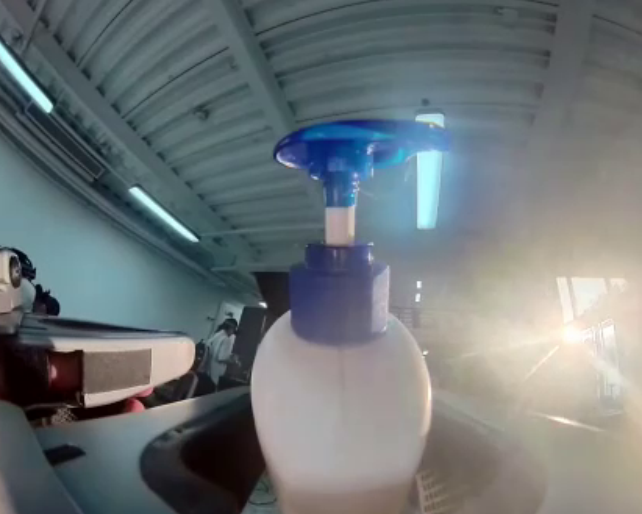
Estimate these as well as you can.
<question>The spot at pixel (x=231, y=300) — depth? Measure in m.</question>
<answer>5.512 metres.</answer>
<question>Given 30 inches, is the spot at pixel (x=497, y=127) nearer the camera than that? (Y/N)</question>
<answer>N.</answer>
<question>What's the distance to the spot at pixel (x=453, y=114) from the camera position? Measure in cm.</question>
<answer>142.7 centimetres.</answer>
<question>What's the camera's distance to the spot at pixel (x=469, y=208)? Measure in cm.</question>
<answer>217.8 centimetres.</answer>
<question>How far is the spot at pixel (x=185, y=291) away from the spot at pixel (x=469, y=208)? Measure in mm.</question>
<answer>4893 millimetres.</answer>
